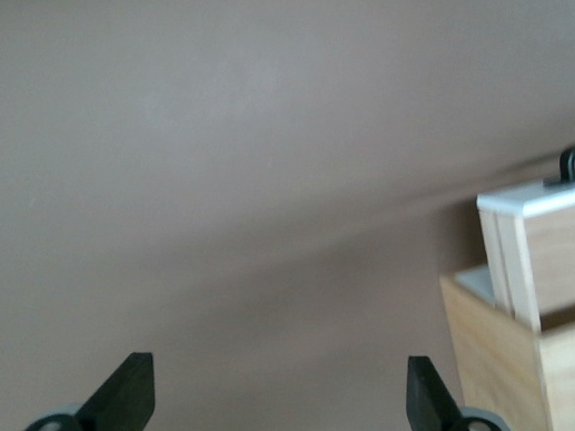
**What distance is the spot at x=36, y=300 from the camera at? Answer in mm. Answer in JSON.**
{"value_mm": 518}

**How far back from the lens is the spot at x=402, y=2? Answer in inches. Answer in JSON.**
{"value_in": 19.6}

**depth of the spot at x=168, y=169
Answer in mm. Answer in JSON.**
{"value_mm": 507}

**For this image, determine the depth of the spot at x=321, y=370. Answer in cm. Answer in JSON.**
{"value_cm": 56.7}

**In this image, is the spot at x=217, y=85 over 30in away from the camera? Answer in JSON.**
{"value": false}

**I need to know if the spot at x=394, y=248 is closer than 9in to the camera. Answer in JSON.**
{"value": false}

